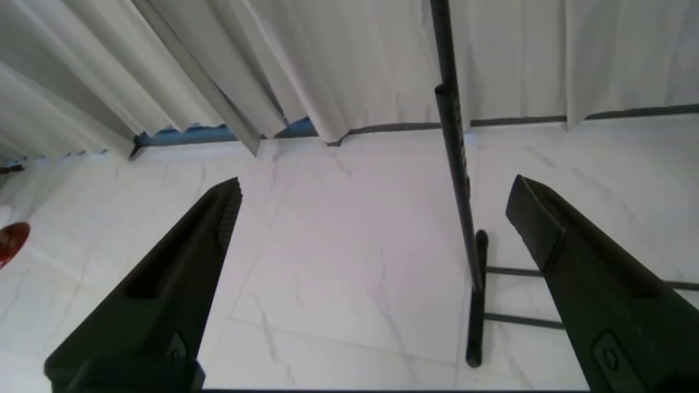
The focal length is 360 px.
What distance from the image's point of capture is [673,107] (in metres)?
1.154

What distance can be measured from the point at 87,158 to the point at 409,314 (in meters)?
2.430

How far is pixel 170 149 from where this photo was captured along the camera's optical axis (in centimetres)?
210.0

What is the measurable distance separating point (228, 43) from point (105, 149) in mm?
1276

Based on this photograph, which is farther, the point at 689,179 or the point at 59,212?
the point at 59,212

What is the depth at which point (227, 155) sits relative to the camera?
1.867m

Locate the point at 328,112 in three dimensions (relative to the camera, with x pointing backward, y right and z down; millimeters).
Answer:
(-1525, -77, -366)

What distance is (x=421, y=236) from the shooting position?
122.6cm

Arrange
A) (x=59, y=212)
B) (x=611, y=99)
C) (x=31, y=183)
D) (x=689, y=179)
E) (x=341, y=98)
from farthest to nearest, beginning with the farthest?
(x=31, y=183), (x=59, y=212), (x=341, y=98), (x=611, y=99), (x=689, y=179)

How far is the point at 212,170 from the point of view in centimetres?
184.1

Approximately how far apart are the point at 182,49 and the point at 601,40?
57.41 inches

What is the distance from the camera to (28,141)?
245.8 cm

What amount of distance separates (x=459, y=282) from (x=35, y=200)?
2.718 m

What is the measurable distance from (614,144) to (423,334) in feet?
2.937

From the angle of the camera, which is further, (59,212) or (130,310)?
(59,212)

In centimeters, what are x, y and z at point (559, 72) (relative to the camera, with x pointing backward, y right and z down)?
(-117.5, 71.4, -42.0)

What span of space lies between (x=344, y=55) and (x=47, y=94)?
5.232ft

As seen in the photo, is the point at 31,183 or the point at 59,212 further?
the point at 31,183

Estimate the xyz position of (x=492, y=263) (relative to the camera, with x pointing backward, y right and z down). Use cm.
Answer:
(-108.6, 44.7, 20.1)

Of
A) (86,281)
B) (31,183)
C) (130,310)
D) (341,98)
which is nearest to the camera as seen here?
(130,310)

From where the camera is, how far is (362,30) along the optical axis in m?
1.264

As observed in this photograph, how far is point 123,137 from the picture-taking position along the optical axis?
2124 millimetres

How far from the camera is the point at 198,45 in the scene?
4.609ft
